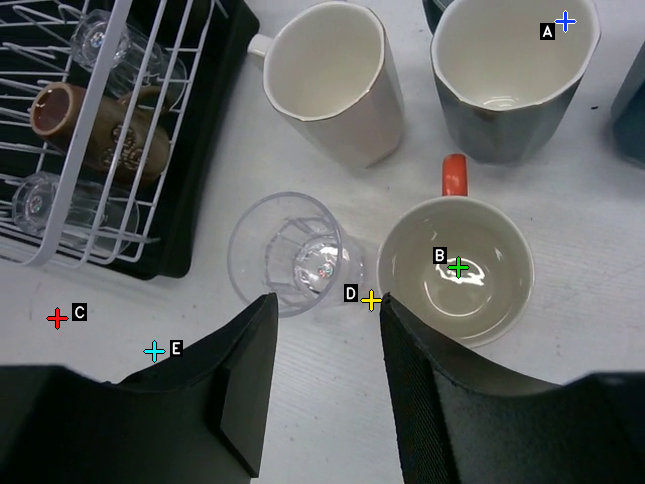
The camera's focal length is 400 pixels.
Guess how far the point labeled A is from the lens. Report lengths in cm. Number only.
20.8
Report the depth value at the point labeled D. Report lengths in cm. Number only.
31.9
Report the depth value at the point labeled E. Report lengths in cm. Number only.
38.3
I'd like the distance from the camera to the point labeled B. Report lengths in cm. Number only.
29.9
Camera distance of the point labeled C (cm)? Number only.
43.5
